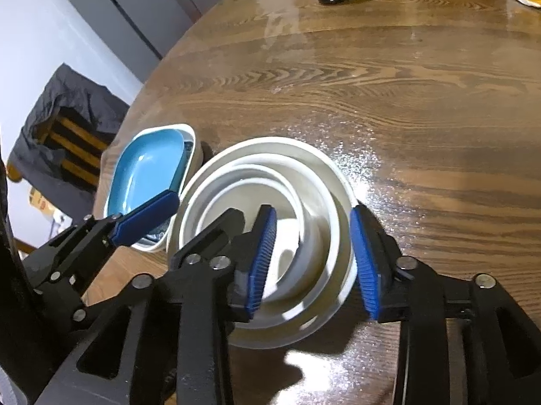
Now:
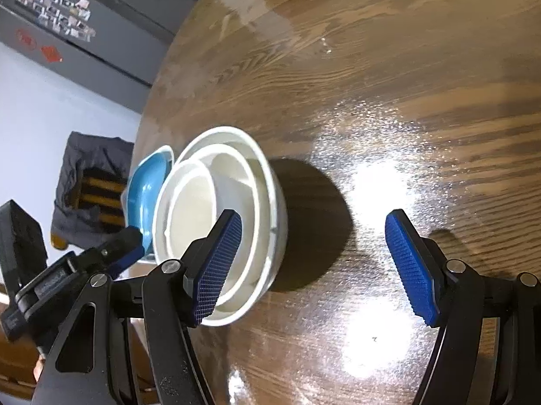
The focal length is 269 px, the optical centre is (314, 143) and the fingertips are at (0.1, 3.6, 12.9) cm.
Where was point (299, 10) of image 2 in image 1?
[367, 43]
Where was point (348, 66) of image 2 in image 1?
[411, 119]
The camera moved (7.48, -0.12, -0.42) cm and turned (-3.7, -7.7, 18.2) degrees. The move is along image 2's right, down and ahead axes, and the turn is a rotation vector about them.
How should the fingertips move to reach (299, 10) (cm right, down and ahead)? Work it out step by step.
Match in image 1: (367, 43)
Lens distortion: significant, but it mostly cancels in the depth
Corrected for the turn = (367, 43) rotated by (3.7, 7.7, -18.2) degrees = (368, 2)
Disparity in x = 368 - 299 = 69 px
Pixels from centre = 368 - 314 = 54 px
Depth = (focal length · move right - pixels from centre · move ahead) / disparity = (269 · 7.48 - 54 · (-0.42)) / 69 = (2012.12 - (-22.68)) / 69 = 2034.8 / 69 = 29.5 cm
Right of the camera ≈ -1.7 cm
Down from the camera ≈ -16.2 cm
Offset = (right, down, depth) - fingertips = (-1.7, -16.2, 29.5) - (0.1, 3.6, 12.9) = (-1.8, -19.8, 16.6) cm
Is that point where the fingertips would close? no
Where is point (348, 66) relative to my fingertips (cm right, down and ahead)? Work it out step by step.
Match in image 1: (411, 119)
Lens distortion: small
Corrected for the turn = (411, 119) rotated by (3.7, 7.7, -18.2) degrees = (439, 62)
Disparity in x = 439 - 348 = 91 px
Pixels from centre = 439 - 314 = 125 px
Depth = (focal length · move right - pixels from centre · move ahead) / disparity = (269 · 7.48 - 125 · (-0.42)) / 91 = (2012.12 - (-52.5)) / 91 = 2064.62 / 91 = 22.7 cm
Right of the camera ≈ 3.0 cm
Down from the camera ≈ -6.8 cm
Offset = (right, down, depth) - fingertips = (3.0, -6.8, 22.7) - (0.1, 3.6, 12.9) = (2.9, -10.4, 9.8) cm
Is that point where the fingertips would close? no
